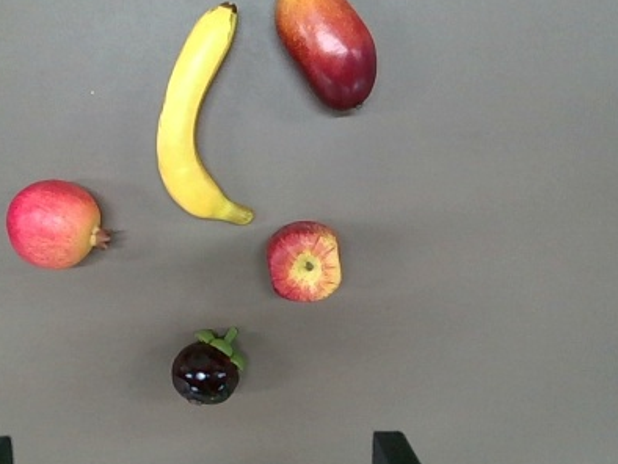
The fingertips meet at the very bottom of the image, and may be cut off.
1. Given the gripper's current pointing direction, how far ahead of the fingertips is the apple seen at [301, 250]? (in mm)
The apple seen at [301, 250]: 344mm.
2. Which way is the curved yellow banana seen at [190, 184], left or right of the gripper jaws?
Going by the photo, left.
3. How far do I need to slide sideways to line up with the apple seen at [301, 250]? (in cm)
Estimate: 6.5cm to the right.
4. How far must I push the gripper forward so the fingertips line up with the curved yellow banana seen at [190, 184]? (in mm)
Around 372mm to go.
